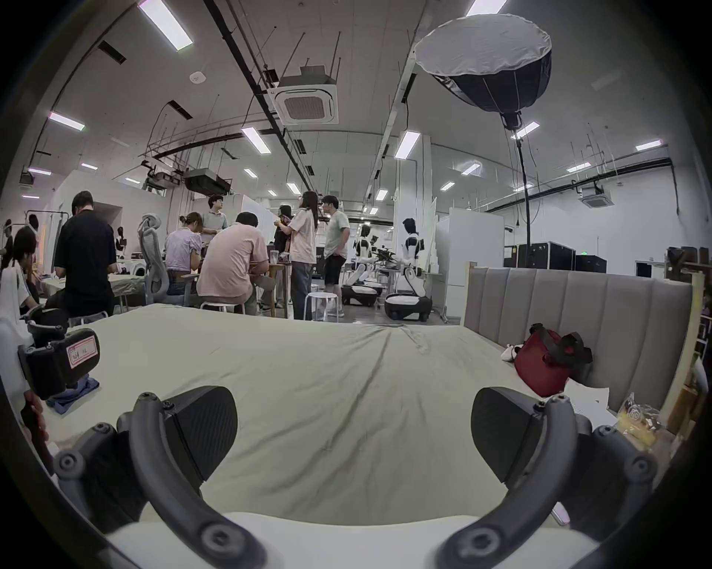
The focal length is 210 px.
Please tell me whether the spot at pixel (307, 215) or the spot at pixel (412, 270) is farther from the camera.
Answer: spot at pixel (412, 270)
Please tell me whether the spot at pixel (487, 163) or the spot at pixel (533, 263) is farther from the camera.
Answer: spot at pixel (487, 163)
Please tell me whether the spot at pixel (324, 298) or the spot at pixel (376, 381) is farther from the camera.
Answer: spot at pixel (324, 298)
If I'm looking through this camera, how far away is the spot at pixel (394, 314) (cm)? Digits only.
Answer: 302
